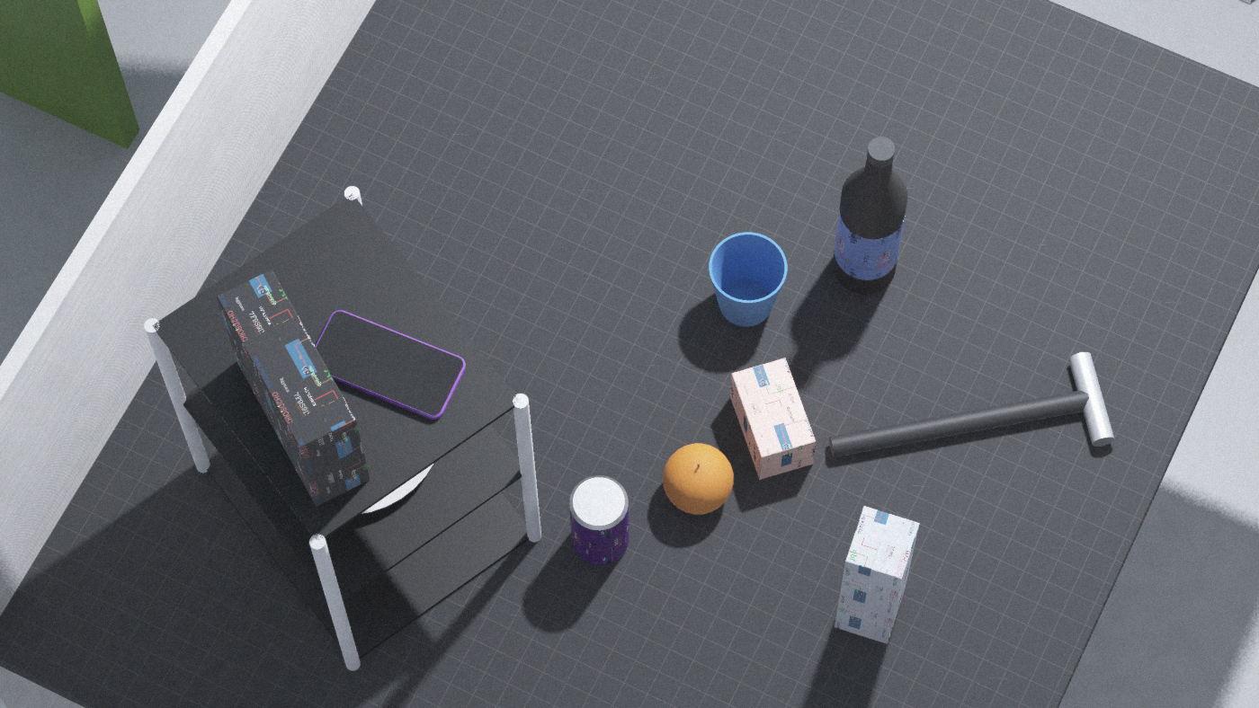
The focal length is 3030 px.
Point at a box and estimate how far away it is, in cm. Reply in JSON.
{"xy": [294, 387], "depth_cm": 296.9}
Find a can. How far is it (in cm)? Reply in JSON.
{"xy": [599, 519], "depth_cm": 337.6}
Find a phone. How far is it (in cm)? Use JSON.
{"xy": [389, 364], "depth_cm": 314.4}
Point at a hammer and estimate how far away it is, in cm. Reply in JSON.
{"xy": [994, 417], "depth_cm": 352.8}
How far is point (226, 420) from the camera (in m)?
3.13
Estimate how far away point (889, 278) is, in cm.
361.1
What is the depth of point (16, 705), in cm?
364.5
